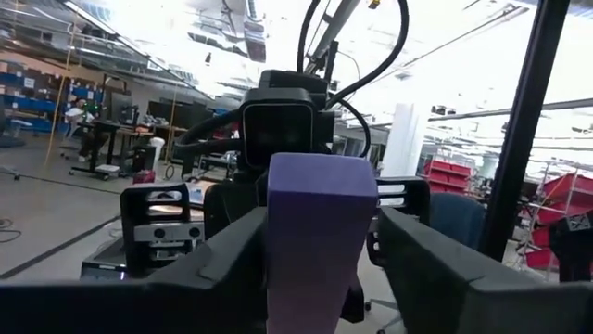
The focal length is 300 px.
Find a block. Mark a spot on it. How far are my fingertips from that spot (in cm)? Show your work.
Where the fingertips would meet: at (326, 222), depth: about 11.0 cm
Block: at (321, 186), depth: about 7.7 cm
Forward = object depth - fingertip depth = 7.7 - 11.0 = -3.3 cm
Right of the fingertips: about -0.4 cm
Down from the fingertips: about -1.5 cm
Total distance = sqrt(forward^2 + right^2 + down^2) = sqrt((-3.3)^2 + (-0.4)^2 + (-1.5)^2) = 3.6 cm
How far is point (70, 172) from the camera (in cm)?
471.4
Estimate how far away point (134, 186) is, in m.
0.165
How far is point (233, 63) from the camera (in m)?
5.193
